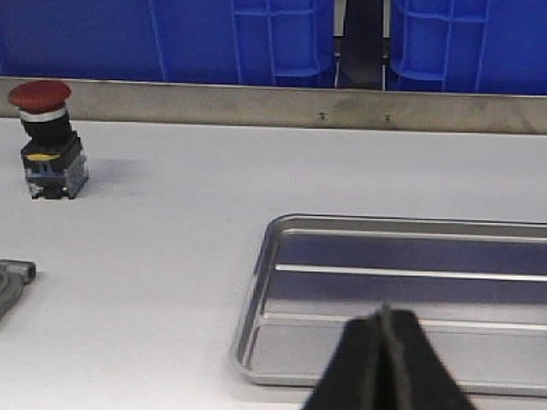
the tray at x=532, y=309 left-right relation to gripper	right
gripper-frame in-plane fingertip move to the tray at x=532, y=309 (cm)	right: 8.8, then down: 13.6
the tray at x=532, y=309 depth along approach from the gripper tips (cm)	24.3
